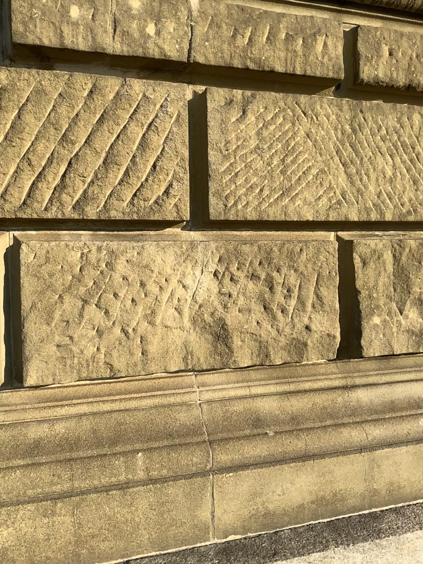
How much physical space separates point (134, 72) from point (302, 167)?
2.12ft

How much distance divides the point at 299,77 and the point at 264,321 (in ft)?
2.95

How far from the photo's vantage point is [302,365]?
1.78 metres

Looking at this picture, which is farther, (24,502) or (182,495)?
(182,495)

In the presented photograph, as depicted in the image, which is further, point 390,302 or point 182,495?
point 390,302

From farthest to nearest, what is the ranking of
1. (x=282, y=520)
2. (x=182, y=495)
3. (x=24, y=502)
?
1. (x=282, y=520)
2. (x=182, y=495)
3. (x=24, y=502)

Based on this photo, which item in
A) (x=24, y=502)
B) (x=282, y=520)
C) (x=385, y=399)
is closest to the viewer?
(x=24, y=502)

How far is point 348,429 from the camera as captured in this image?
1.66 meters

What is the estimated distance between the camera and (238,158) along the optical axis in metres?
1.59

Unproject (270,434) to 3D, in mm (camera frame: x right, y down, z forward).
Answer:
(203, 533, 1576)

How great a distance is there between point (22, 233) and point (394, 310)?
4.43ft

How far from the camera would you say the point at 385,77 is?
175cm

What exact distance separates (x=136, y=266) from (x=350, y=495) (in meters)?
1.10

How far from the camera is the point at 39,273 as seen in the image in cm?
143

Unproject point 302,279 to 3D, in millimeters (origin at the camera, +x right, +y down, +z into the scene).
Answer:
(328, 14, 1684)

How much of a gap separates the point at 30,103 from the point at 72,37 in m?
0.24

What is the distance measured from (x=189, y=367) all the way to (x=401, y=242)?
3.05 ft

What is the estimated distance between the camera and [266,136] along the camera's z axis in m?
1.61

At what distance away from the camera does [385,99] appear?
1.78m

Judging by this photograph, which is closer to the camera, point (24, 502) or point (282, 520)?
point (24, 502)

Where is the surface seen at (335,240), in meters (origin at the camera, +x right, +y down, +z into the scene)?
(0.48, -0.14, 1.80)

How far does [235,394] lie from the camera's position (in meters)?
1.66

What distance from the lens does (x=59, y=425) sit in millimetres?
1461
